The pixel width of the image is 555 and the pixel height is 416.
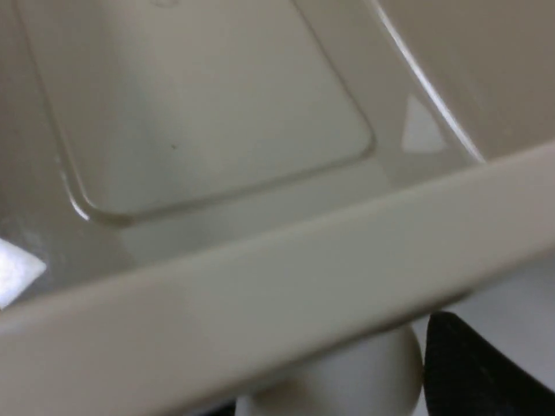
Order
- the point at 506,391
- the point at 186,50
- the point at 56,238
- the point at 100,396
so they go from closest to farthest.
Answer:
the point at 100,396 < the point at 506,391 < the point at 56,238 < the point at 186,50

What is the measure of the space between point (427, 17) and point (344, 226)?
0.554ft

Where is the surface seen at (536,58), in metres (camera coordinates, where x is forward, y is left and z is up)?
(0.168, -0.085, 0.049)

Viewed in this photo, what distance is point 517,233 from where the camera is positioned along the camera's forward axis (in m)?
0.067

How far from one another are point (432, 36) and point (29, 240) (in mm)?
159

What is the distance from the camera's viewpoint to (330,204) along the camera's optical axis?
0.174 m

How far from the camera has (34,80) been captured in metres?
0.175

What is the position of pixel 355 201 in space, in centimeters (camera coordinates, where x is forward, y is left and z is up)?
(17.7, -2.6, 0.2)

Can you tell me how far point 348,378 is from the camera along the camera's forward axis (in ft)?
0.332

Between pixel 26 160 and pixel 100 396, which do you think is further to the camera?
pixel 26 160

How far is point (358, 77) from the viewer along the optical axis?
0.206 metres

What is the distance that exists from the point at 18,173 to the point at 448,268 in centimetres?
13.5

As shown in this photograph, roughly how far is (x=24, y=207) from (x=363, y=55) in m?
0.137

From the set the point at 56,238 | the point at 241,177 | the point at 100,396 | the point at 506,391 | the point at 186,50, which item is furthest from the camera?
the point at 186,50

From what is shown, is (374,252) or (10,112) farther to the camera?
(10,112)

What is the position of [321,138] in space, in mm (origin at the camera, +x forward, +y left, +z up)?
(188, -16, 25)

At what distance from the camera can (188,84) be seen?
0.187m

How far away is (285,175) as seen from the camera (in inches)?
6.94

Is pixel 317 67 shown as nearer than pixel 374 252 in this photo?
No

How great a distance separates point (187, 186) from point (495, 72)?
0.376ft

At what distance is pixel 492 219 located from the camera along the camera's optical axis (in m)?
0.068

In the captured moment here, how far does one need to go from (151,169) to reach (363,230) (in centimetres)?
11.6

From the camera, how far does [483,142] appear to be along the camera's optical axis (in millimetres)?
194
